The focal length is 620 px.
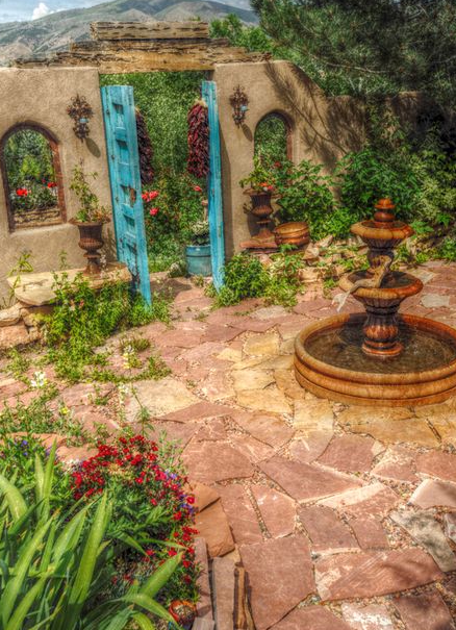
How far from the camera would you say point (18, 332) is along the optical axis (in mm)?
6680

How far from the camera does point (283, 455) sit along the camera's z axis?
15.1ft

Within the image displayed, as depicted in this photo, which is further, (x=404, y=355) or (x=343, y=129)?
(x=343, y=129)

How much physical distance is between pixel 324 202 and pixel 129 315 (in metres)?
3.57

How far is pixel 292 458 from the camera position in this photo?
4.56m

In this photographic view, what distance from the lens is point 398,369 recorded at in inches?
217

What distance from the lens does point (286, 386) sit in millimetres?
5622

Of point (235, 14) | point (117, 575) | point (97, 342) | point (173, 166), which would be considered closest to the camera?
point (117, 575)

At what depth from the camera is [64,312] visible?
22.0 feet

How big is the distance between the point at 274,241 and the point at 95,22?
142 inches

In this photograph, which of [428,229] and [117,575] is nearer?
[117,575]

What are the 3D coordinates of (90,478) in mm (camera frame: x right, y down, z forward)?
(-764, 905, 3418)

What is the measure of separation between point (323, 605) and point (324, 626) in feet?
0.48

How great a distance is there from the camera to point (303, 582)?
338 cm

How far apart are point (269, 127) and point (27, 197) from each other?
5.50 metres

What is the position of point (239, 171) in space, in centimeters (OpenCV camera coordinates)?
(17, -203, 872)

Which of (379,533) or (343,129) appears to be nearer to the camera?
(379,533)

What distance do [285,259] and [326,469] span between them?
4.15m

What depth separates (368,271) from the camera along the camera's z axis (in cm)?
558

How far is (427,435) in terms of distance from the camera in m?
4.73

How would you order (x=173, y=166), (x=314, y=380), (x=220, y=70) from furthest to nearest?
(x=173, y=166) → (x=220, y=70) → (x=314, y=380)

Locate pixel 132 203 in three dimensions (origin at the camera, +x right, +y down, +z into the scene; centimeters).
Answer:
(-112, -131, 727)

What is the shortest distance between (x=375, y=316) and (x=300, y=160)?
14.5 ft
